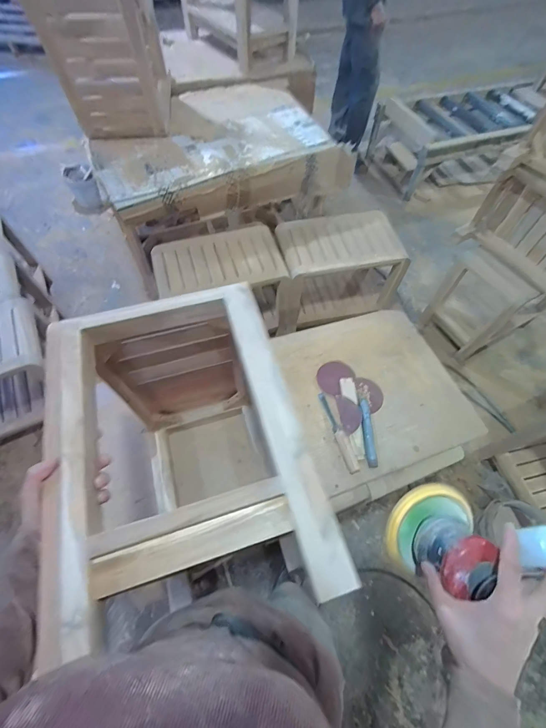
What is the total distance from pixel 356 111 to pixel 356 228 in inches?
55.27

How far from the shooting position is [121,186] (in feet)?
3.609

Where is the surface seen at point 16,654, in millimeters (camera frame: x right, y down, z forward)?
(-244, 276, 305)

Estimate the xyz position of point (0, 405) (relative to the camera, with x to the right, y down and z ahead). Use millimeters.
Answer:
(-1089, 166, 1286)

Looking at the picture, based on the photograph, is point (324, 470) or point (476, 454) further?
point (476, 454)

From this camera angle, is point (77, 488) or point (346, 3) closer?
point (77, 488)

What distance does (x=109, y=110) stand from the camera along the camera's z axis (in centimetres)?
112.2

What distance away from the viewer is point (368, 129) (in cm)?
223.8

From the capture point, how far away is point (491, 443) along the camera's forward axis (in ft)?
4.104

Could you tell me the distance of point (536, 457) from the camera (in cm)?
124.4

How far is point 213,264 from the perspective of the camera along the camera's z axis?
1.252 meters

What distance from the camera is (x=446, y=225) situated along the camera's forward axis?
83.93 inches

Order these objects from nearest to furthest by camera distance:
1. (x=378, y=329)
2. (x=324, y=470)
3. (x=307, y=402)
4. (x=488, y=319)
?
(x=324, y=470) < (x=307, y=402) < (x=378, y=329) < (x=488, y=319)

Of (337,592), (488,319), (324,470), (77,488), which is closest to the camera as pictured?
(337,592)

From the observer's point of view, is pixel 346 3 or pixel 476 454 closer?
pixel 476 454

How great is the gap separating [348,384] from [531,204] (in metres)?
0.958

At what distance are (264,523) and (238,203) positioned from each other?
4.062 ft

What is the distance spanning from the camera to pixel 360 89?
6.815ft

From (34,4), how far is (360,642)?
2192 mm

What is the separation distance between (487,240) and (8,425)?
2.097 meters

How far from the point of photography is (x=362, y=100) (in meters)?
2.080

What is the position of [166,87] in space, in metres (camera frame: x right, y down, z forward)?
(-0.446, -1.161, 1.349)

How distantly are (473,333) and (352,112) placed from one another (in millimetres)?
1759
